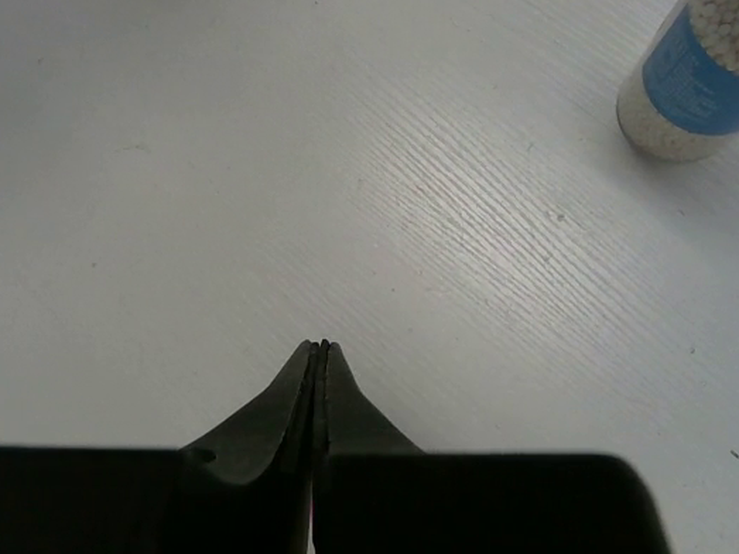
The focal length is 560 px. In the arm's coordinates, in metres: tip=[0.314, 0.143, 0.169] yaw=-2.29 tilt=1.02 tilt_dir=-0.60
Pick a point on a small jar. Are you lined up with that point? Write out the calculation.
Small jar: at (715, 72)
Going straight down, the gripper lands at: (388, 359)
Error right in the picture ≈ 0.131 m
Error up in the picture ≈ 0.104 m
Picture right, in the arm's axes = (cos(yaw), sin(yaw)) = (cos(-2.29), sin(-2.29)) = (-0.659, -0.752)
Picture up, in the arm's axes = (-sin(yaw), cos(yaw)) = (0.752, -0.659)
Move = error right × picture right + error up × picture up = 0.131 × (-0.659, -0.752) + 0.104 × (0.752, -0.659) = (-0.008, -0.167) m
New position = tip + move = (0.314, 0.143) + (-0.008, -0.167) = (0.306, -0.024) m
Distance to move = √((-0.008)² + (-0.167)²) = 0.167 m
Lined up (within 0.02 m)? 0.167 ≥ 0.02, so no
